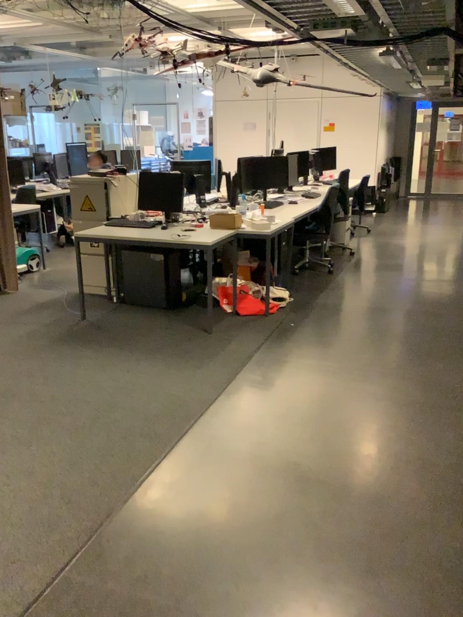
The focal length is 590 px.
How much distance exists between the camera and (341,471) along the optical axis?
272cm

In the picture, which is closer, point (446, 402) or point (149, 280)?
point (446, 402)

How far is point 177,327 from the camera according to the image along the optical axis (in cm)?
468

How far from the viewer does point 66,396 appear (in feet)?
11.4

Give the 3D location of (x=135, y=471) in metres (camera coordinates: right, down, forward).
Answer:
(-0.44, 0.75, 2.72)

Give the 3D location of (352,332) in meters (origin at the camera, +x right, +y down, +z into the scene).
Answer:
(0.94, 0.19, 4.62)

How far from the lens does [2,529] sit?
2308 mm

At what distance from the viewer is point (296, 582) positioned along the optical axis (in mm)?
2046

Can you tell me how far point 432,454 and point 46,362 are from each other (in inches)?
98.8

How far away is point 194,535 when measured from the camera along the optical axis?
90.2 inches

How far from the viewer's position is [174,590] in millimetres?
2009

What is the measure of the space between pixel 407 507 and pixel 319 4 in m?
2.45

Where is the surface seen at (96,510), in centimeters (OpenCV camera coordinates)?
(-56, 83, 243)

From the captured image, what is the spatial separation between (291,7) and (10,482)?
2811 mm

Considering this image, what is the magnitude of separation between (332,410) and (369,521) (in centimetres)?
101

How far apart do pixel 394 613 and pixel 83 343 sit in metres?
3.00

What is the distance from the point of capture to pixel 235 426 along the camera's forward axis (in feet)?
10.4

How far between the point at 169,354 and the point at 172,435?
1.14m

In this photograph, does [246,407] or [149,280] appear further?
[149,280]

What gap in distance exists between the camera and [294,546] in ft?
7.31
